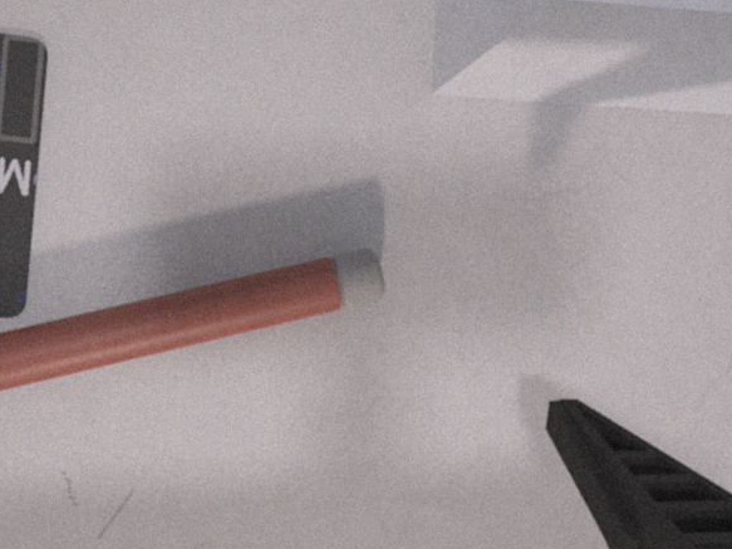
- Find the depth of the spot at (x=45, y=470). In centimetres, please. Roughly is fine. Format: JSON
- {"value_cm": 14}
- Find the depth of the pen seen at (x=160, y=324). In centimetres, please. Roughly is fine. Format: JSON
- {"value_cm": 13}
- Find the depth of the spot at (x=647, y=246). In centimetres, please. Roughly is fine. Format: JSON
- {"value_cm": 16}
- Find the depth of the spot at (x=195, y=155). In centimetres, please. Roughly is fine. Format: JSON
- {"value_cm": 14}
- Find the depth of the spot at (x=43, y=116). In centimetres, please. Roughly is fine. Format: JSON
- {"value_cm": 13}
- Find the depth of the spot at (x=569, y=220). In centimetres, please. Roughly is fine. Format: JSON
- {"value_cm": 15}
